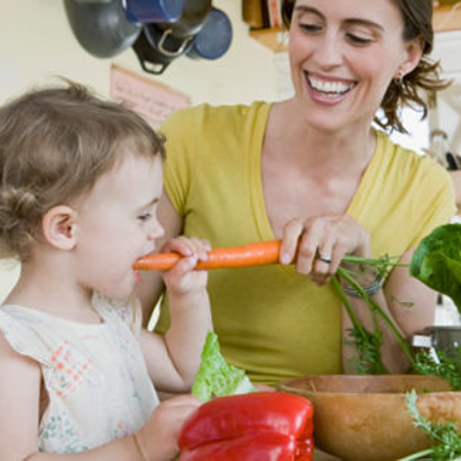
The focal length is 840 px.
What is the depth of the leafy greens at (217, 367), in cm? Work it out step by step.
Edges: (211, 331), (211, 399)
Physical span ~ 6.5 cm
Apparent span = 399 - 331 = 68 px
Depth = focal length * physical span / apparent span = 840 * 6.5 / 68 = 80.3 cm
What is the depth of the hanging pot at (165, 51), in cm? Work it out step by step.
Edges: (140, 32), (190, 49)
Physical span ~ 23.8 cm
Apparent span = sqrt((190 - 140)**2 + (49 - 32)**2) = 53 px
Depth = focal length * physical span / apparent span = 840 * 23.8 / 53 = 377.2 cm
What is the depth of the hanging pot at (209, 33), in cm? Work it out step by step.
Edges: (223, 11), (193, 58)
Physical span ~ 26.8 cm
Apparent span = sqrt((223 - 193)**2 + (58 - 11)**2) = 56 px
Depth = focal length * physical span / apparent span = 840 * 26.8 / 56 = 402.0 cm
